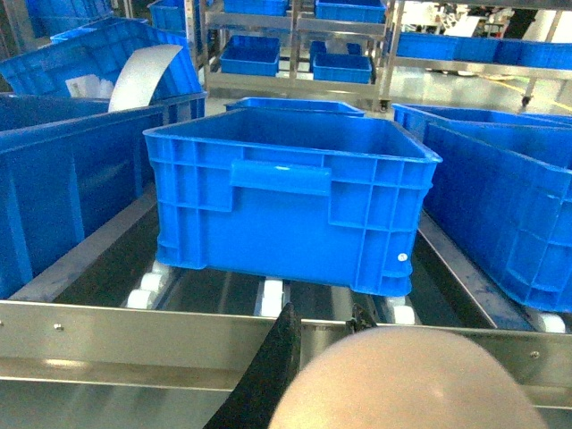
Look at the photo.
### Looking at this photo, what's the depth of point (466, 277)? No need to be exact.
Approximately 43 cm

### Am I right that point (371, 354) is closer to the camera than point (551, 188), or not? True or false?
True

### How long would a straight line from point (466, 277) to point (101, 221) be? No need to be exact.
Approximately 49 cm

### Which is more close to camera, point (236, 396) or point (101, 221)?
Point (236, 396)

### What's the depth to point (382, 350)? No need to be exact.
Approximately 7 cm

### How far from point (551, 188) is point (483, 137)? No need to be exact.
Approximately 41 cm

